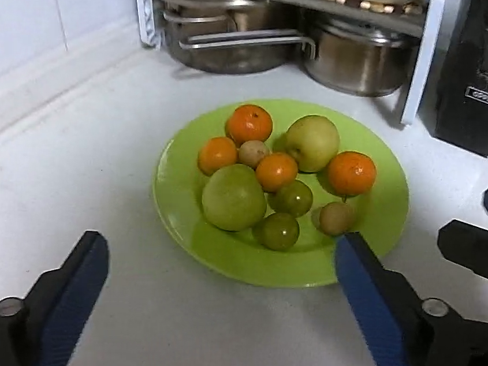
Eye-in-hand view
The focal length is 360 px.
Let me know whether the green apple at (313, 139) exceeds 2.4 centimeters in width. yes
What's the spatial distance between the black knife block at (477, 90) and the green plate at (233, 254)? 30.4 centimeters
